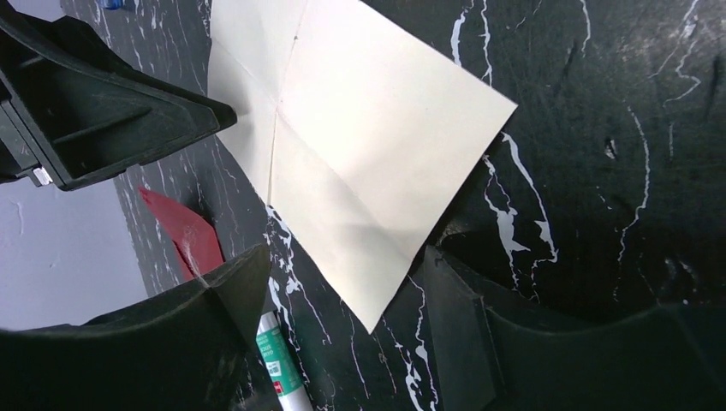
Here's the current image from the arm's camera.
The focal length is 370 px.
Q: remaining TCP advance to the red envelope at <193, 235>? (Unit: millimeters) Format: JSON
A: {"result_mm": 145}
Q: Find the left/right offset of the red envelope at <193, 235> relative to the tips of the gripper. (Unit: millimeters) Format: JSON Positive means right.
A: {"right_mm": -166}
